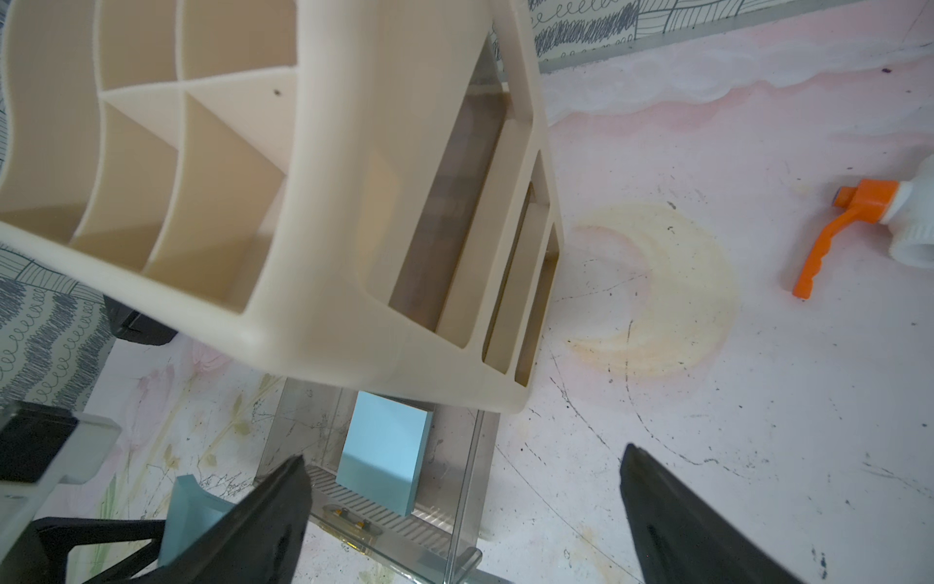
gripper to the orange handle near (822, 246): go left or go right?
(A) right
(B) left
A
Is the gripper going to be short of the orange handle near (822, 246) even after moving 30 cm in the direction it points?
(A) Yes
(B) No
B
